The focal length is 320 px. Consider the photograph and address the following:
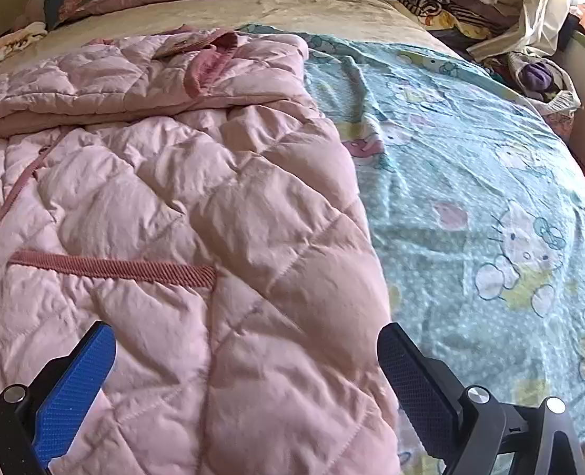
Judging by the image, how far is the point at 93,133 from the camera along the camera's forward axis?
0.247m

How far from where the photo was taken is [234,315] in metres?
0.144

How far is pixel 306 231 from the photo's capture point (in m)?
0.171

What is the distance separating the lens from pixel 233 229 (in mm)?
169

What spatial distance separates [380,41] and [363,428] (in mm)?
701

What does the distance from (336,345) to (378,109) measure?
274 millimetres

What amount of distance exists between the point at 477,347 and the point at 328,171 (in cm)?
14.6

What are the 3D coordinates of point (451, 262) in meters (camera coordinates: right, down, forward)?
(0.112, 0.017, 0.207)

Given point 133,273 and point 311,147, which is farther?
point 311,147

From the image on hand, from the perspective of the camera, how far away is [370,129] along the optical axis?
0.955 ft

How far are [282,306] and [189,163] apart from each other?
0.381ft

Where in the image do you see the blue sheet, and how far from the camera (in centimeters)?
(486,207), 24.3 centimeters

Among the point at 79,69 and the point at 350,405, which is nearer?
the point at 350,405

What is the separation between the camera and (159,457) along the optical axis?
0.331ft

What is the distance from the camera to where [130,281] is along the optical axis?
14.7 centimetres

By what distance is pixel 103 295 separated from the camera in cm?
13.9

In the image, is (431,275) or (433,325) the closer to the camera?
(433,325)

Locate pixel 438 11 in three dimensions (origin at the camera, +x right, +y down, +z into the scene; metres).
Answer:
(0.742, -1.056, 1.146)
